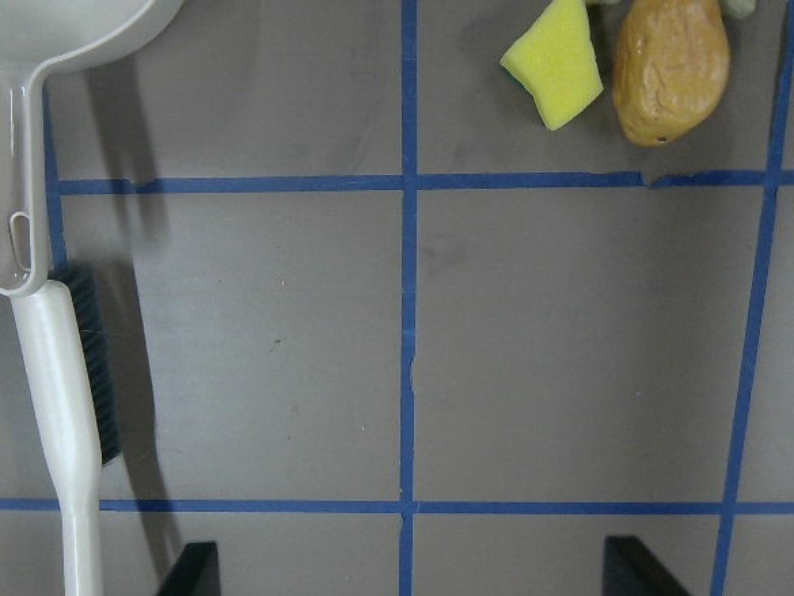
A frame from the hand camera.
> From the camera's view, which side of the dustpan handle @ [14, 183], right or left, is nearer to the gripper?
right
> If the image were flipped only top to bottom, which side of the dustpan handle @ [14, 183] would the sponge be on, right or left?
right
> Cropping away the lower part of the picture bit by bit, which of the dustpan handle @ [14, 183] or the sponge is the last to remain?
the sponge
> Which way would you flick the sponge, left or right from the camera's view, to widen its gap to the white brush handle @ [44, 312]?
right
